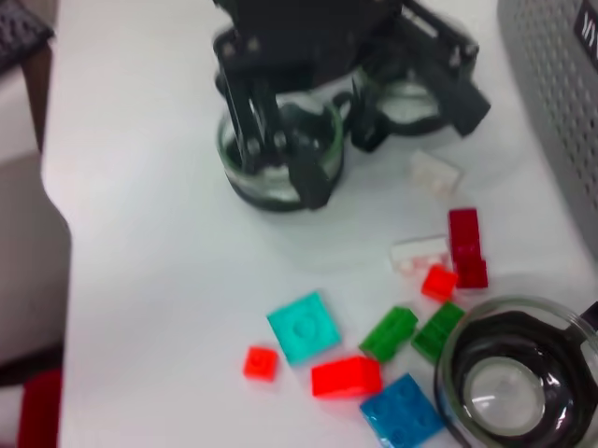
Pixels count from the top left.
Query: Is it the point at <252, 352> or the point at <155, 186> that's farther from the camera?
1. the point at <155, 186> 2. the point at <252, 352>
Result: 1
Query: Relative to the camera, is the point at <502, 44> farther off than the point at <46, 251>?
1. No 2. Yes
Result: 1
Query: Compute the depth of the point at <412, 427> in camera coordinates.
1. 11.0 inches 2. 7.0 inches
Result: 1
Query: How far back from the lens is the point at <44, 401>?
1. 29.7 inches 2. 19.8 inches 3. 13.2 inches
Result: 1
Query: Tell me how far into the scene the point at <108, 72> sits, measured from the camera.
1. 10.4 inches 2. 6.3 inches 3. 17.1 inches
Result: 3
